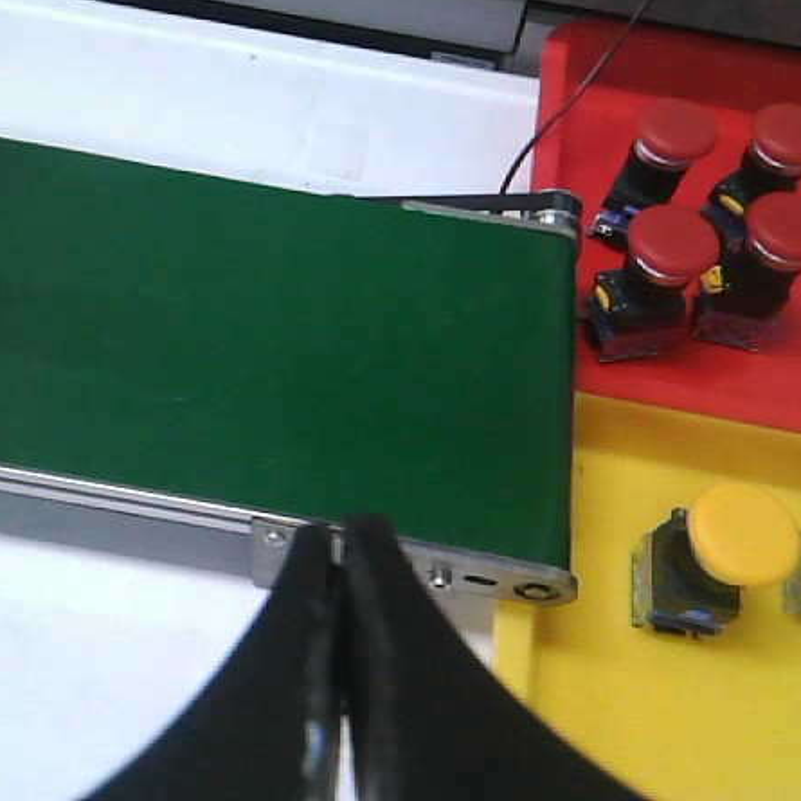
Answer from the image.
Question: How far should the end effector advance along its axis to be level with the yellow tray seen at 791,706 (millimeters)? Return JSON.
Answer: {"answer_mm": 177}

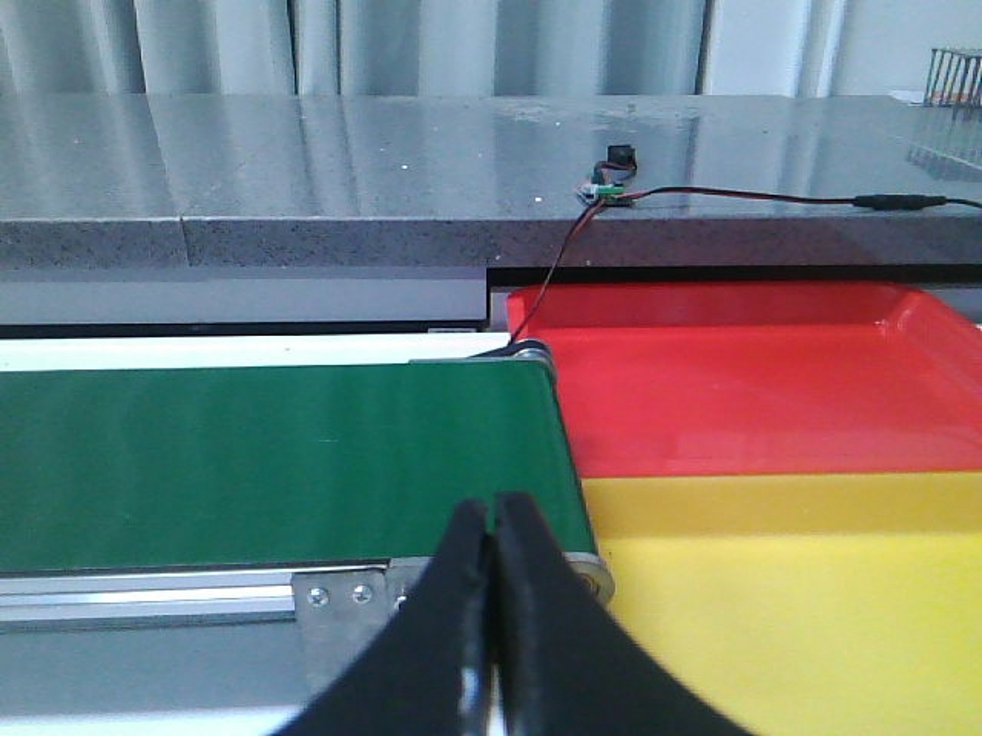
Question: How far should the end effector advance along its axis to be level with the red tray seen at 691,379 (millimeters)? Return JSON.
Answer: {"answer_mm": 395}

